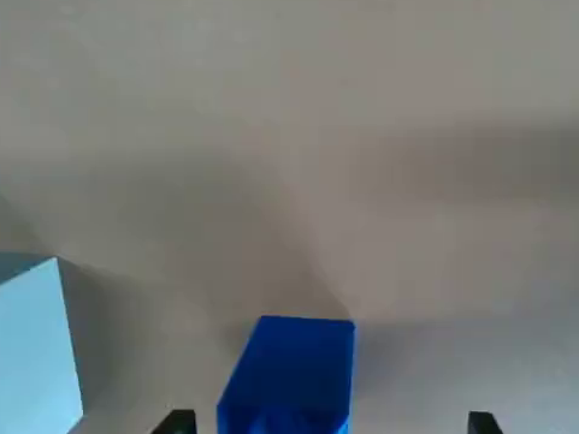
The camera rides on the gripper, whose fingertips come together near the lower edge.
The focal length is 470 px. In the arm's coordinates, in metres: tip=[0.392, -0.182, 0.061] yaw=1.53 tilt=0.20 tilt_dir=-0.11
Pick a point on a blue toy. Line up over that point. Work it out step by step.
Blue toy: at (285, 428)
Going straight down, the gripper lands at: (334, 418)
Offset right in the image ≈ -0.015 m
Offset up in the image ≈ -0.001 m
Image right, in the arm's axes = (cos(yaw), sin(yaw)) = (cos(1.53), sin(1.53)) = (0.041, 0.999)
Image up, in the arm's axes = (-sin(yaw), cos(yaw)) = (-0.999, 0.041)
Move = offset right * image right + offset up * image up = -0.015 * (0.041, 0.999) + (-0.001) * (-0.999, 0.041) = (0.000, -0.015) m
New position = tip + move = (0.392, -0.182) + (0.000, -0.015) = (0.392, -0.197) m
Distance to move = sqrt(0.000^2 + (-0.015)^2) = 0.015 m
Lined up already (within 0.02 m)? 0.015 < 0.02, so yes
